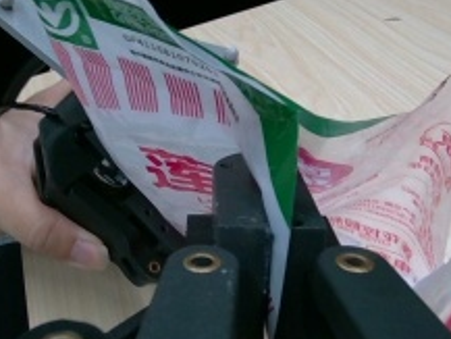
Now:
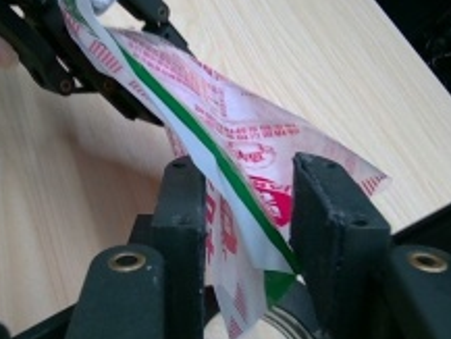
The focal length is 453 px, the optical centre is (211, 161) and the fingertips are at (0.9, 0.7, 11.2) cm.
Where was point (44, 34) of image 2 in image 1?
[129, 216]
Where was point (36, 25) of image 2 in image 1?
[120, 207]
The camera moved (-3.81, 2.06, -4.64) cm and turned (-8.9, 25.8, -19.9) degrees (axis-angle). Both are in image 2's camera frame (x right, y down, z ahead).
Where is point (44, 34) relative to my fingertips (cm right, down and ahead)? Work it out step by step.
Same point in image 1: (129, 216)
Lens distortion: small
Corrected for the turn = (129, 216) rotated by (8.9, -25.8, 19.9) degrees = (-119, 71)
Parallax in x = -119 − 44 = -163 px
Pixels from centre = -119 − 211 = -330 px
Depth = (focal length × move right − pixels from centre × move ahead) ÷ parallax = (453 × (-3.81) − (-330) × (-4.64)) ÷ (-163) = (-1725.93 − 1531.2) ÷ (-163) = -3257.13 ÷ (-163) = 20.0 cm
Right of the camera = (x − centre x) × depth ÷ focal length = (44 − 211) × 20.0 ÷ 453 = -7.4 cm
Down from the camera = (y − centre y) × depth ÷ focal length = (34 − 161) × 20.0 ÷ 453 = -5.6 cm
From the fingertips = (right, down, depth) − fingertips = (-7.4, -5.6, 20.0) − (0.9, 0.7, 11.2) = (-8.3, -6.3, 8.8) cm
Between the fingers? no
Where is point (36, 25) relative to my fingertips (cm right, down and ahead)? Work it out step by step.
Same point in image 1: (120, 207)
Lens distortion: small
Corrected for the turn = (120, 207) rotated by (8.9, -25.8, 19.9) degrees = (-129, 56)
Parallax in x = -129 − 36 = -165 px
Pixels from centre = -129 − 211 = -340 px
Depth = (focal length × move right − pixels from centre × move ahead) ÷ parallax = (453 × (-3.81) − (-340) × (-4.64)) ÷ (-165) = (-1725.93 − 1577.6) ÷ (-165) = -3303.53 ÷ (-165) = 20.0 cm
Right of the camera = (x − centre x) × depth ÷ focal length = (36 − 211) × 20.0 ÷ 453 = -7.7 cm
Down from the camera = (y − centre y) × depth ÷ focal length = (25 − 161) × 20.0 ÷ 453 = -6.0 cm
From the fingertips = (right, down, depth) − fingertips = (-7.7, -6.0, 20.0) − (0.9, 0.7, 11.2) = (-8.6, -6.7, 8.8) cm
Between the fingers? no
